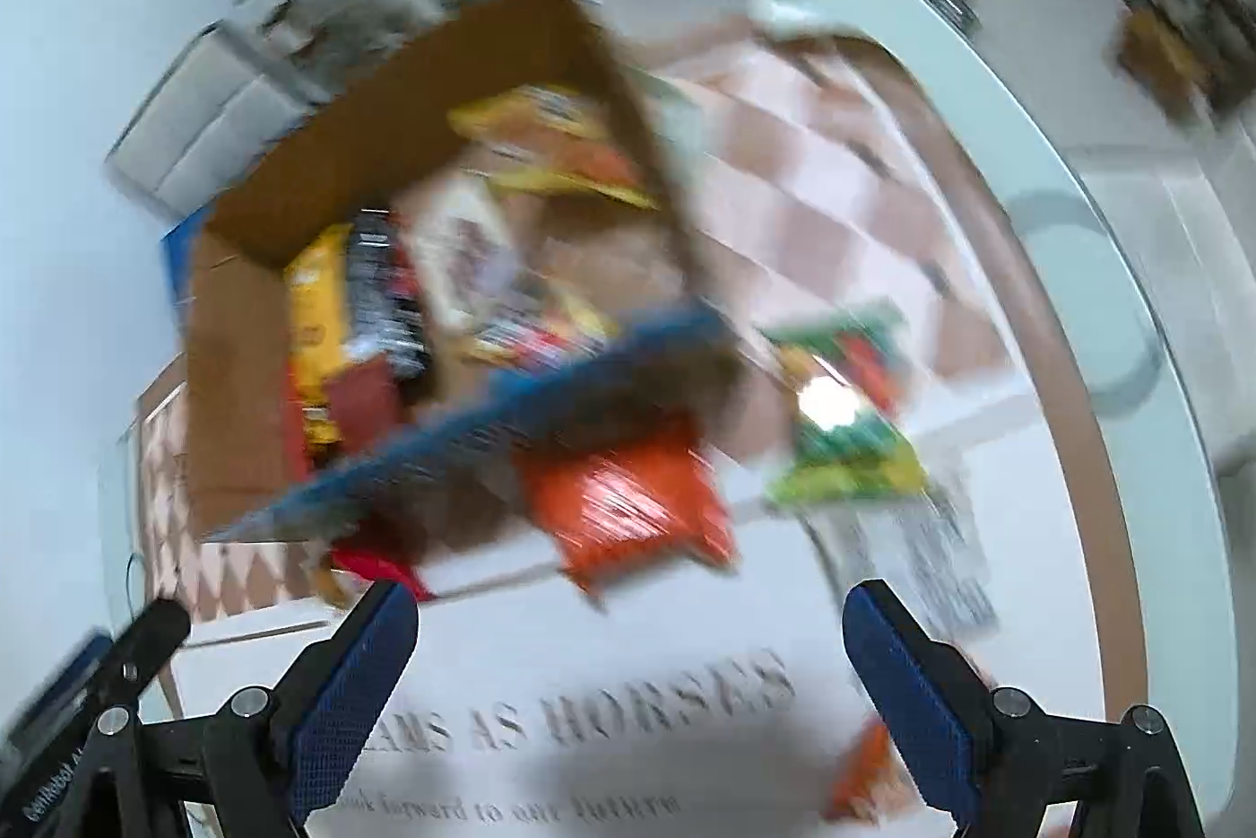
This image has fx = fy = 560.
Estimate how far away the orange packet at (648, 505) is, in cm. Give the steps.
Physical size ≈ 9.0 cm
Edges: (543, 532), (716, 489)
Size in the image = √((716 − 543)² + (532 − 489)²) = 178 px
Distance = focal length × physical size / size in the image = 560 × 9.0 / 178 = 28.3 cm
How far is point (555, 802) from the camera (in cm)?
28.4
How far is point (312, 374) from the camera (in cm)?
33.0
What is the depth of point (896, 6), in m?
0.282
